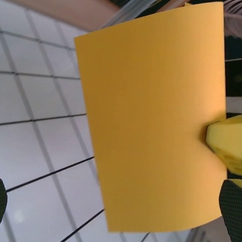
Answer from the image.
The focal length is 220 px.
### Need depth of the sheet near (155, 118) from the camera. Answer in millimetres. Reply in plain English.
The sheet near (155, 118) is at a depth of 176 mm.

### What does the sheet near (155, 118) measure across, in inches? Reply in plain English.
The width across the sheet near (155, 118) works out to 4.7 in.

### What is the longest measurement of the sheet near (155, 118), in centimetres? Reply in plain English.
The object referred to as the sheet near (155, 118) is roughly 18.0 cm long.

